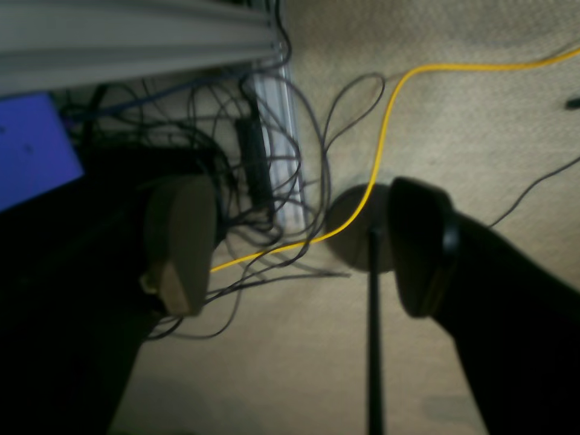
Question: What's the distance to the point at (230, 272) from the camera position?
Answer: Somewhere near 83.9 cm.

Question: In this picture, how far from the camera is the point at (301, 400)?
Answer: 104.9 cm from the camera.

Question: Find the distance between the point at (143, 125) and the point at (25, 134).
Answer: The distance is about 63.3 cm.

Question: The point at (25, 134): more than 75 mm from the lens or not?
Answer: yes

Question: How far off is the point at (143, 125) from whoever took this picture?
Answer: Roughly 72.0 cm from the viewpoint.

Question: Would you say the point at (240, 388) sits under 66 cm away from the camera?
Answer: no

